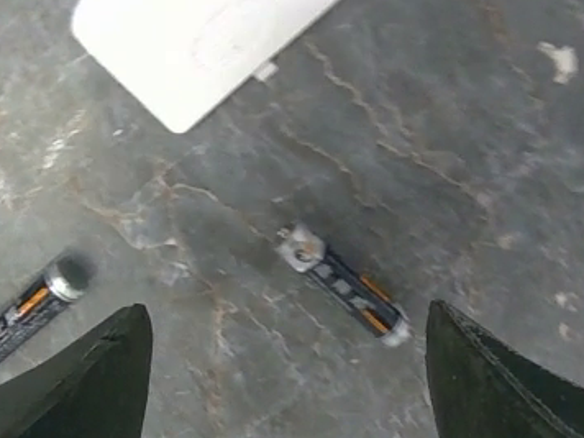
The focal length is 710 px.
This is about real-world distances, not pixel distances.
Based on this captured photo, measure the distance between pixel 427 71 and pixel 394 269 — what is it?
51mm

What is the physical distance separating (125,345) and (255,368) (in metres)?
0.074

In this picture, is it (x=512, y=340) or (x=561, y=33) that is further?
(x=512, y=340)

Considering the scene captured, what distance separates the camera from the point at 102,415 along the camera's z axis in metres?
0.107

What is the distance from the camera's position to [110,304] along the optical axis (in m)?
0.180

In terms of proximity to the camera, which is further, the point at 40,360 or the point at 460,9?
the point at 40,360

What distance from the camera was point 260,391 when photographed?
19.5cm

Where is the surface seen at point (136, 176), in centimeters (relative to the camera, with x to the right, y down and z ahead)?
(-3.6, -1.0, 16.6)

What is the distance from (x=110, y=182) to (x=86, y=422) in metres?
0.078

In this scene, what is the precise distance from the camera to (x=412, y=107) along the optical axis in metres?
0.166

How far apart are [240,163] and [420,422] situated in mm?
95

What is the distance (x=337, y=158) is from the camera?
0.169 metres

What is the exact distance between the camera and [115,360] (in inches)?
4.58

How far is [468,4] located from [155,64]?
0.070 metres

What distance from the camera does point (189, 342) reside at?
0.186 meters

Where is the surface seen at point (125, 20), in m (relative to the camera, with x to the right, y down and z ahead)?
(-0.034, -0.041, 0.147)

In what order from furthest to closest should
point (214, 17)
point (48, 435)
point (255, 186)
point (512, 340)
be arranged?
point (512, 340), point (255, 186), point (214, 17), point (48, 435)

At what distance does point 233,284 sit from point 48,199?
49 mm

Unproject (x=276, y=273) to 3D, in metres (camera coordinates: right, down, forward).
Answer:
(-0.004, 0.014, 0.181)

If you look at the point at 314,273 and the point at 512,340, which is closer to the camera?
the point at 314,273

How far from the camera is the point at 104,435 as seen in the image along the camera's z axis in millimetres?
109

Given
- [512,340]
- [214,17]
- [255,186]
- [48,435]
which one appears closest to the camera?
[48,435]

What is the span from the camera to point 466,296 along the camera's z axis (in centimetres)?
18.9
